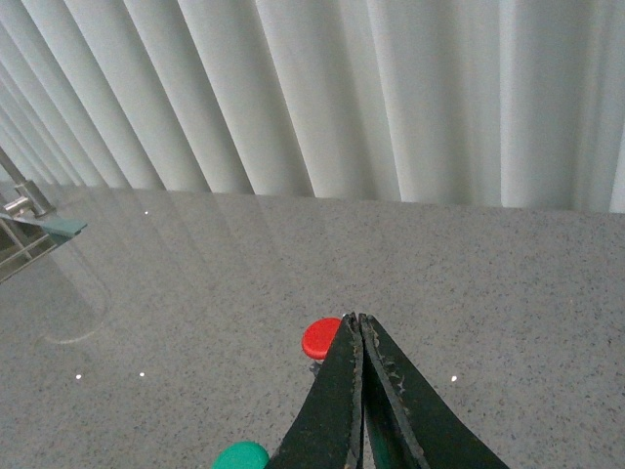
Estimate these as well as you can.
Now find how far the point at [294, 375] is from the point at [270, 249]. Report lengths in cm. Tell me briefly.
A string stretched from the point at [270, 249] to the point at [294, 375] would measure 22.8 cm.
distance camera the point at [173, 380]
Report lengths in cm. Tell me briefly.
Seen from the camera, the point at [173, 380] lies at a depth of 39.5 cm.
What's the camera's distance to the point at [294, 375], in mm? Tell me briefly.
The distance between the lens and the point at [294, 375] is 359 mm.
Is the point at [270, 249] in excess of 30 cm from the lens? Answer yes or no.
yes
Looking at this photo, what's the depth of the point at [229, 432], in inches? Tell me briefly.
In this image, the depth of the point at [229, 432] is roughly 12.9 in.
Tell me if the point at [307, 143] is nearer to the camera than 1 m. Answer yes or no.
yes
